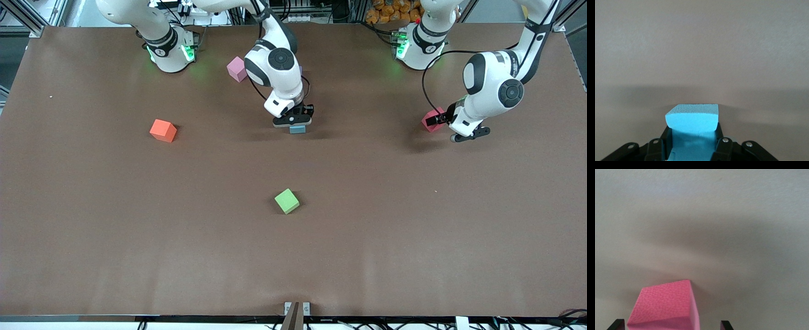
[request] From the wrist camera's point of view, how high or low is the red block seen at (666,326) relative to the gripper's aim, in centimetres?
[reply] Up 1.4 centimetres.
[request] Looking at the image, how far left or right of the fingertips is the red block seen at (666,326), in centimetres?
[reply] Left 0.3 centimetres.
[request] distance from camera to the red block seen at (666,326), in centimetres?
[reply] About 13.7 centimetres.
